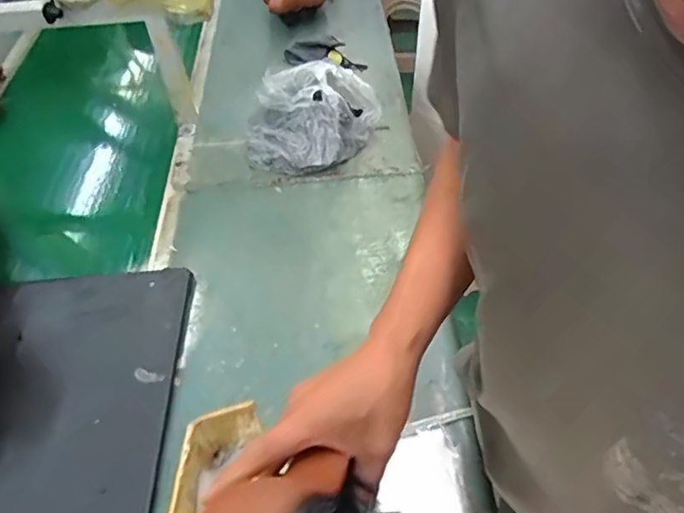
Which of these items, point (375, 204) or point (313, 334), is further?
point (375, 204)

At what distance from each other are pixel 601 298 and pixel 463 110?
0.135 meters

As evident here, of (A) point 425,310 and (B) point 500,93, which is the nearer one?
(B) point 500,93

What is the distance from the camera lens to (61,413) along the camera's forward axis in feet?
2.724

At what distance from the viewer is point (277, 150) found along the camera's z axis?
46.31 inches

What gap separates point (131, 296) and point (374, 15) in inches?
41.54

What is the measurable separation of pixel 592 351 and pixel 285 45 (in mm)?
1350

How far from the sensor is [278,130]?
1194mm

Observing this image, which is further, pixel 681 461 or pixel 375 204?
pixel 375 204

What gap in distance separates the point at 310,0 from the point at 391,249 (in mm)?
910

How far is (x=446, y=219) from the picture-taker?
479mm

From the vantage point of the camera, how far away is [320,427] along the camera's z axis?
41.8 centimetres

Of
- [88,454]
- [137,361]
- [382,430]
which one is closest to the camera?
[382,430]

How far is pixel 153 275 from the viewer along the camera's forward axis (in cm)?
99.9

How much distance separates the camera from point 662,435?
0.228 m

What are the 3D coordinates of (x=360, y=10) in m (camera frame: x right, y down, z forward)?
(0.052, -0.694, 1.586)

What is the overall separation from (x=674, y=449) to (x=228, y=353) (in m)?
0.755

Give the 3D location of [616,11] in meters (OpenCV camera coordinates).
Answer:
(0.098, -0.088, 0.199)

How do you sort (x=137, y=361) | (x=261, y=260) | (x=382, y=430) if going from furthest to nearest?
(x=261, y=260) → (x=137, y=361) → (x=382, y=430)

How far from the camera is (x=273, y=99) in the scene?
117.3 centimetres

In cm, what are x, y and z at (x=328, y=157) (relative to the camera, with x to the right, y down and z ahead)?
(-2.7, -20.2, 115.3)

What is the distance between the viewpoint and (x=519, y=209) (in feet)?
0.917

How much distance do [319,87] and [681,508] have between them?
1.027 m
